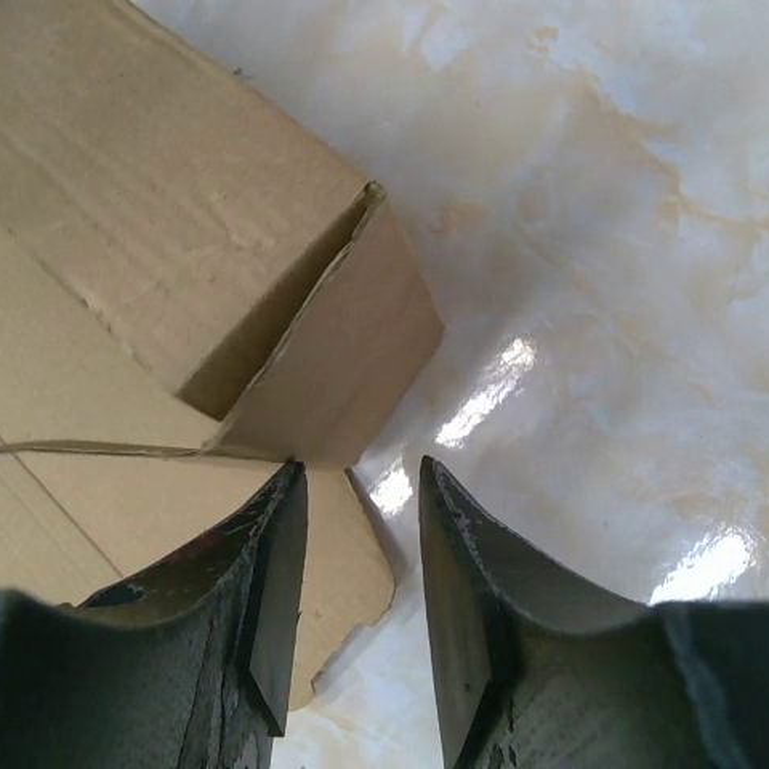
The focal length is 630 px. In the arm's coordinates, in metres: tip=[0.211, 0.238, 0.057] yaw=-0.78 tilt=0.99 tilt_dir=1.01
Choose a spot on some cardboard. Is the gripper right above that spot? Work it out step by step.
Cardboard: pixel (242, 260)
Where the gripper would land: (411, 467)
Offset right in the image ≈ -0.003 m
Offset up in the image ≈ 0.037 m
Image right, in the arm's axes = (cos(yaw), sin(yaw)) = (cos(-0.78), sin(-0.78)) = (0.711, -0.703)
Image up, in the arm's axes = (-sin(yaw), cos(yaw)) = (0.703, 0.711)
Move = offset right × image right + offset up × image up = -0.003 × (0.711, -0.703) + 0.037 × (0.703, 0.711) = (0.024, 0.028) m
New position = tip + move = (0.211, 0.238) + (0.024, 0.028) = (0.235, 0.266) m
Length of the move = √(0.024² + 0.028²) = 0.037 m
Lined up (within 0.02 m)? 0.037 ≥ 0.02, so no
